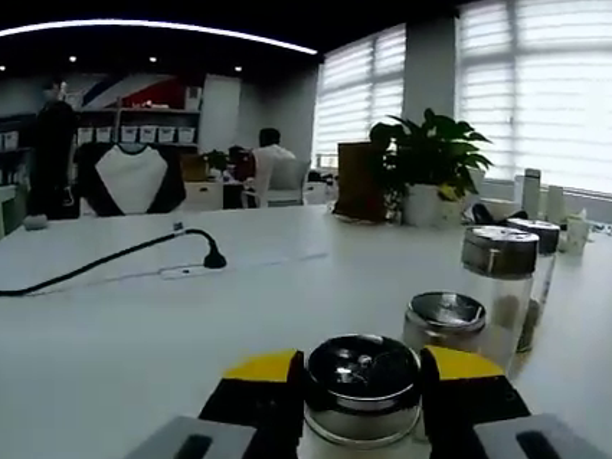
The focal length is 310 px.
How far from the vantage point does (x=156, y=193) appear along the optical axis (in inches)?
43.11

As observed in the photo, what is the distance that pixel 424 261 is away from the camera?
51.4 centimetres

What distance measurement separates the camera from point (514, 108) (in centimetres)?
182.2

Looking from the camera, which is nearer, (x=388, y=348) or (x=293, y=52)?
(x=388, y=348)

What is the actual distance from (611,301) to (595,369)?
21.7cm

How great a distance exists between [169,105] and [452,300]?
5211 millimetres

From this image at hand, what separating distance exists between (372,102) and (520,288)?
138.91 inches

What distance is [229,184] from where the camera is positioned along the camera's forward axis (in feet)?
9.293

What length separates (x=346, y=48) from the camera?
358.9 centimetres

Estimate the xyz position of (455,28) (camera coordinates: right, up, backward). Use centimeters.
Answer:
(130.7, 190.5, -211.2)

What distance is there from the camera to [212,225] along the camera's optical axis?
789mm

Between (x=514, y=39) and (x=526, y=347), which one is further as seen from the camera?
(x=514, y=39)

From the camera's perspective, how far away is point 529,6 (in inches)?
57.79

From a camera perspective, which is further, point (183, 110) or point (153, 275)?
point (183, 110)

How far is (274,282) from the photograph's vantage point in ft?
1.348

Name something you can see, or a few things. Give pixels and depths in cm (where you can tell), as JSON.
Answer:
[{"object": "black cable", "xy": [81, 269]}, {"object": "seasoning bottle", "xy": [362, 430], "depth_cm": 8.3}, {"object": "white table", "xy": [68, 351]}]

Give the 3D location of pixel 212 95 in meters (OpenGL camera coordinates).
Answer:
(-1.673, 2.206, -4.624)

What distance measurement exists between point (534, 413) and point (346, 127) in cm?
386.2
